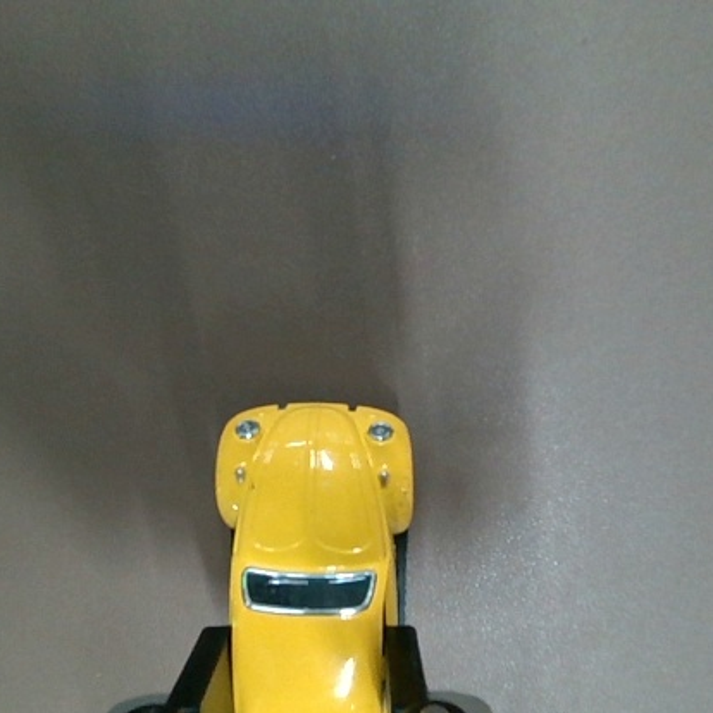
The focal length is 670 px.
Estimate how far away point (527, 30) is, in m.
0.144
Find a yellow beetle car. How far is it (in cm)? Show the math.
Pixel: (312, 477)
Endpoints: (229, 600), (398, 600)
Apparent size = 398 - 229 = 169 px
Real size: about 3.7 cm
Distance from the camera = focal length * real size / apparent size = 670 * 3.7 / 169 = 14.7 cm
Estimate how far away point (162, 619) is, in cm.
17.9
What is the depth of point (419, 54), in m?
0.147
